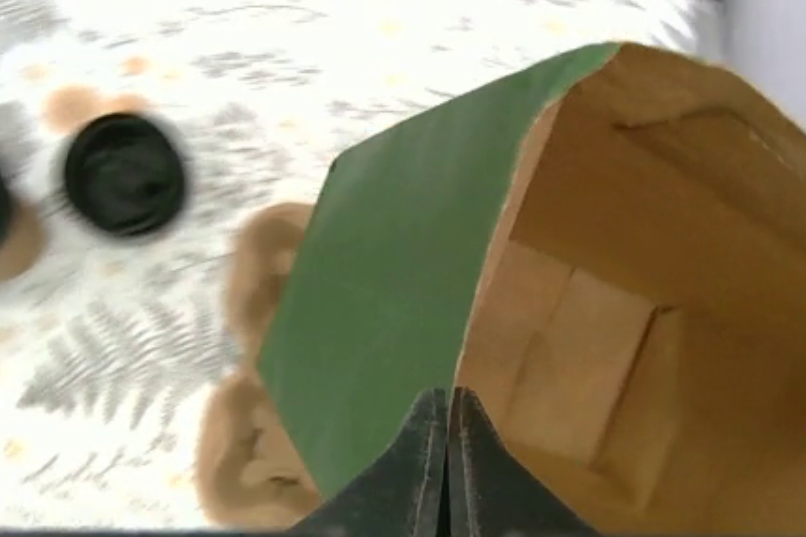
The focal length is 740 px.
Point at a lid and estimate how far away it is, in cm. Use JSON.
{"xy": [123, 173], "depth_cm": 53.3}
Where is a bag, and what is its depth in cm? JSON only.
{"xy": [649, 308], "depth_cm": 35.7}
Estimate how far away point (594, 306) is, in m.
0.36
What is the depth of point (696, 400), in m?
0.33
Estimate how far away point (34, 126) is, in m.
0.55
